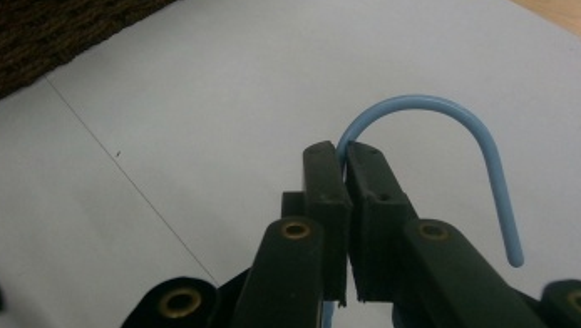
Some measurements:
[request] Hey, which is nearer the camera, the point at (x=236, y=89) or the point at (x=49, y=281)?
[reply] the point at (x=49, y=281)
[request] How far off is the point at (x=19, y=203) from whoever took this picture in metres? Roughly is fine.
[reply] 0.21 m
[request] Find the depth of the point at (x=255, y=102). Give it in metres. Roughly is fine.
[reply] 0.24 m
[request] Let me know the depth of the point at (x=233, y=106). Give it in metres. Roughly is fine.
[reply] 0.24 m
[request] From this vantage point, how far off is the point at (x=47, y=144) in metres? Roughly is fine.
[reply] 0.23 m
[request] What depth would a depth sensor at the camera report for the point at (x=195, y=131) in metres? Roughly is fine.
[reply] 0.23 m
[request] Calculate the distance from the point at (x=19, y=203) to the point at (x=49, y=281). Give it in metres. Roughly is fine.
[reply] 0.05 m
